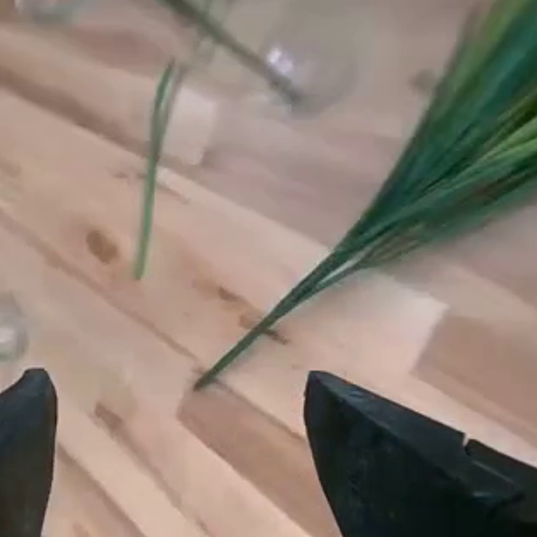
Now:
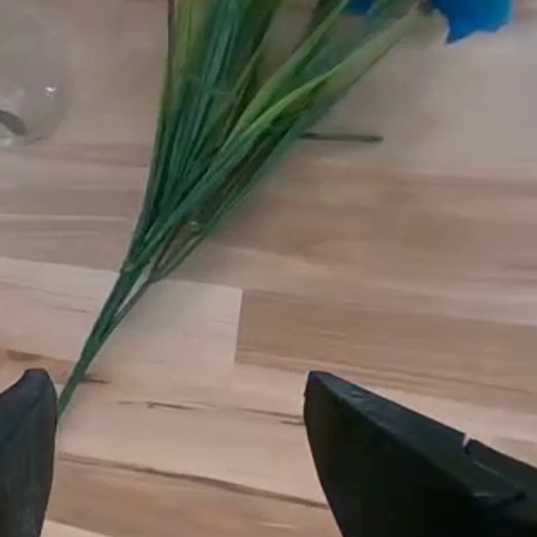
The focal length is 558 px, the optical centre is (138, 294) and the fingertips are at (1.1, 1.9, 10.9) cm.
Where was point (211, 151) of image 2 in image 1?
[462, 164]
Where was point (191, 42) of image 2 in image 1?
[478, 57]
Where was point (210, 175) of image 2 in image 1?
[448, 188]
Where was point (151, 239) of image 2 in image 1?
[370, 229]
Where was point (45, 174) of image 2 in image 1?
[301, 144]
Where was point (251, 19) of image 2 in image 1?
out of view
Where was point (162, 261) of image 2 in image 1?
[375, 252]
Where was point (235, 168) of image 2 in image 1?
[483, 189]
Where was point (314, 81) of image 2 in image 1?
out of view
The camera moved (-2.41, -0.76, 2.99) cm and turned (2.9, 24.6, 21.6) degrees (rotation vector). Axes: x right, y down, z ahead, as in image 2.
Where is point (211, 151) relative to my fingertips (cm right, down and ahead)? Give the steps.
Match in image 1: (462, 164)
Lens distortion: small
Corrected for the turn = (462, 164) rotated by (-2.9, -24.6, -21.6) degrees = (141, 152)
Shift in x = 141 − 211 = -70 px
Pixels from centre = 141 − 138 = 3 px
Depth = (focal length × move right − pixels from centre × move ahead) / shift = (558 × (-2.41) − 3 × 2.99) / (-70) = (-1344.78 − 8.97) / (-70) = -1353.75 / (-70) = 19.3 cm
Right of the camera = (x − centre x) × depth / focal length = (211 − 138) × 19.3 / 558 = 2.5 cm
Down from the camera = (y − centre y) × depth / focal length = (151 − 294) × 19.3 / 558 = -4.9 cm
From the fingertips = (right, down, depth) − fingertips = (2.5, -4.9, 19.3) − (1.1, 1.9, 10.9) = (1.4, -6.8, 8.4) cm
Between the fingers? no
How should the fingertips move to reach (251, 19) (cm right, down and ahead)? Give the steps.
Match in image 1: out of view, so can't triangulate
Depth ≈ 18.5 cm
Right of the camera = (x − centre x) × depth / focal length = (251 − 138) × 18.5 / 558 = 3.7 cm
Down from the camera = (y − centre y) × depth / focal length = (19 − 294) × 18.5 / 558 = -9.1 cm
From the fingertips = (right, down, depth) − fingertips = (3.7, -9.1, 18.5) − (1.1, 1.9, 10.9) = (2.6, -11.0, 7.6) cm
Between the fingers? no
